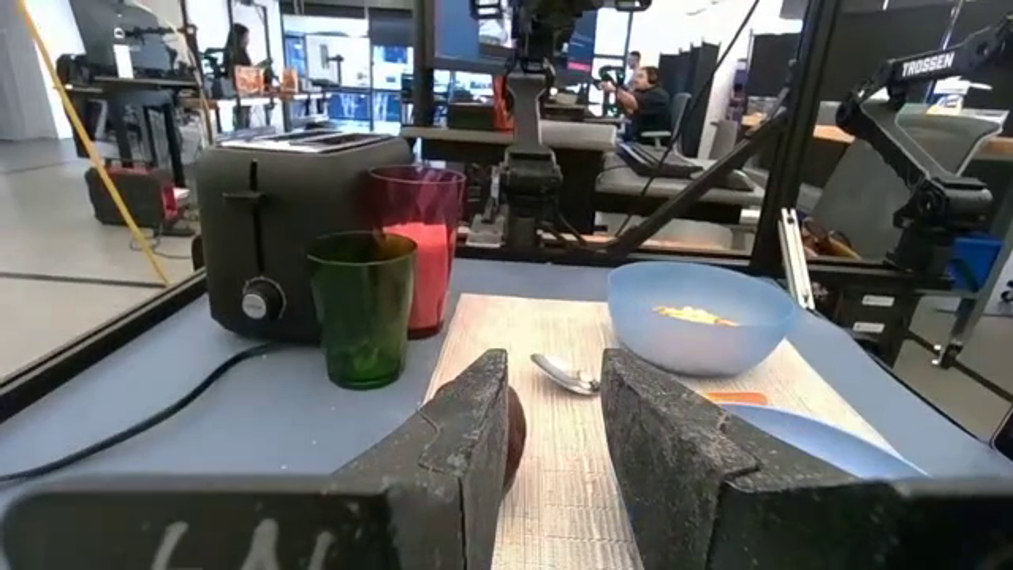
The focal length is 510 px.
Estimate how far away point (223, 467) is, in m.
0.324
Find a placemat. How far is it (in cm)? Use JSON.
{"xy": [564, 524], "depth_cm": 29.7}
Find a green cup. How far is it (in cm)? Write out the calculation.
Location: (374, 353)
Edge pixels: (361, 231), (361, 388)
Apparent size = 388 - 231 = 157 px
Real size ~ 13.2 cm
Distance from the camera = focal length * real size / apparent size = 510 * 13.2 / 157 = 42.9 cm
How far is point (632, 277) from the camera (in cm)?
54.5
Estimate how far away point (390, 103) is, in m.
4.605
